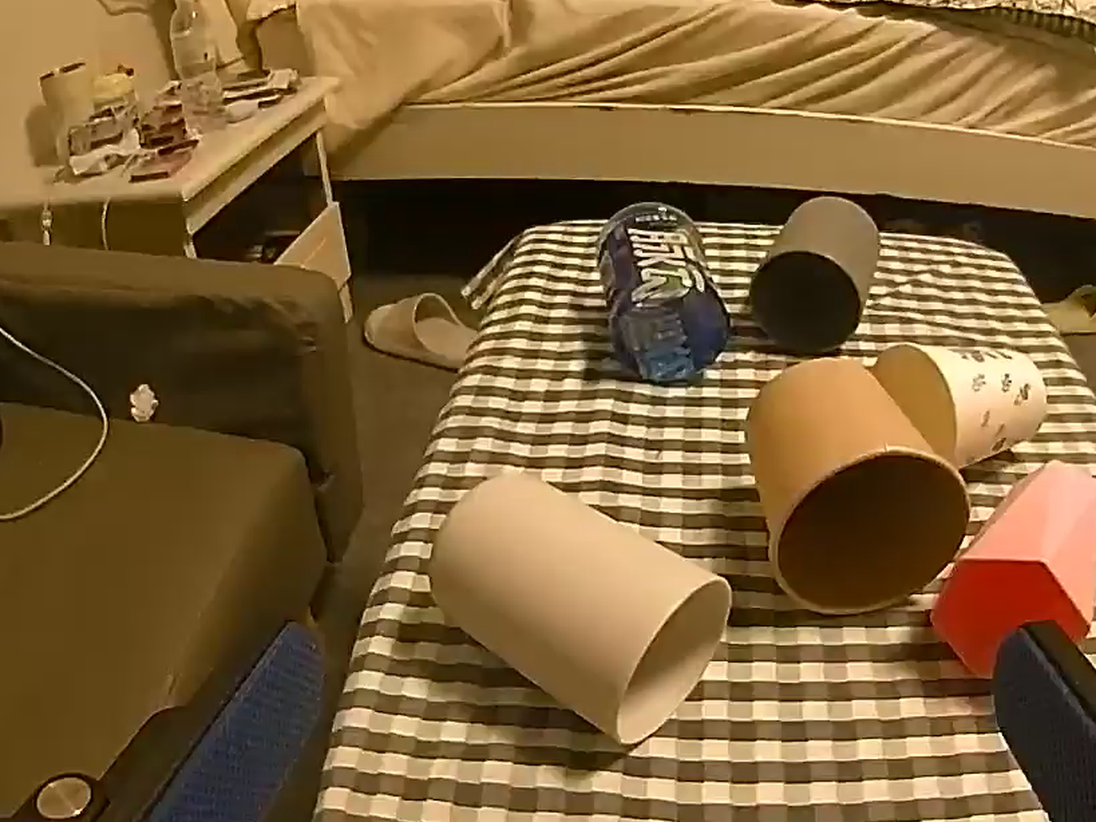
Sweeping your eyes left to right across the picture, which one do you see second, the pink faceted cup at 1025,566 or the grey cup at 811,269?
the pink faceted cup
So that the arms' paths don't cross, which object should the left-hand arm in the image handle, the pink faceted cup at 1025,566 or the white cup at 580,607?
the white cup
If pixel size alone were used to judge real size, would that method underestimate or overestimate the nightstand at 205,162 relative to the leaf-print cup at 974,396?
underestimate
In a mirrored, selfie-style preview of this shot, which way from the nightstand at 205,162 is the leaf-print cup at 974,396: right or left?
left
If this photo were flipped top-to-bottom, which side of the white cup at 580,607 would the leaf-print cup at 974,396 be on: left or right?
right
